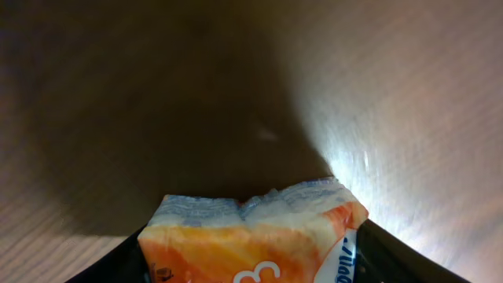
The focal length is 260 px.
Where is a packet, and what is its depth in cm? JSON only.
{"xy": [278, 239], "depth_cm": 6.9}
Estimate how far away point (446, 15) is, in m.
0.081
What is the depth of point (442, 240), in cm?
12.0
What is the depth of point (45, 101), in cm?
7.6
